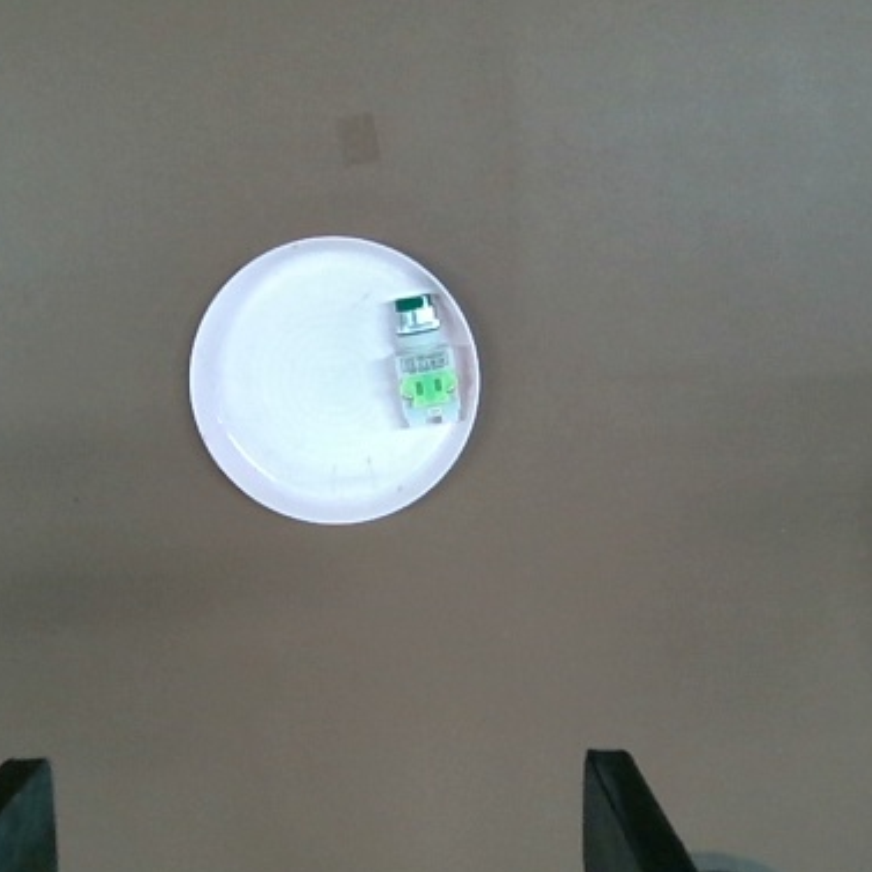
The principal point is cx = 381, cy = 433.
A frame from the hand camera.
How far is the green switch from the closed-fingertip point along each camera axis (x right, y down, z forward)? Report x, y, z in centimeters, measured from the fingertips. (3.4, -10.4, 39.5)
